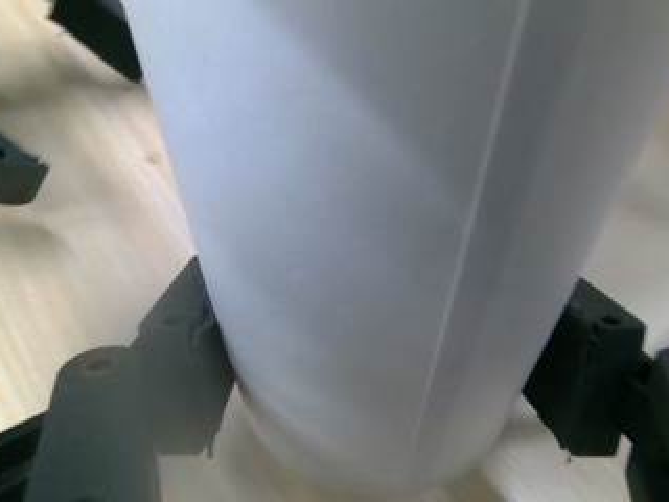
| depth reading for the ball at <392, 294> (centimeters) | can't see any ball |
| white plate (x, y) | not in the image |
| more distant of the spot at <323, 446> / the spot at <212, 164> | spot at <323, 446> |
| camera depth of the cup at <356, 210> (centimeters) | 4.4 |
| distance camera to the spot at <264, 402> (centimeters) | 7.6 |
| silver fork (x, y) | not visible |
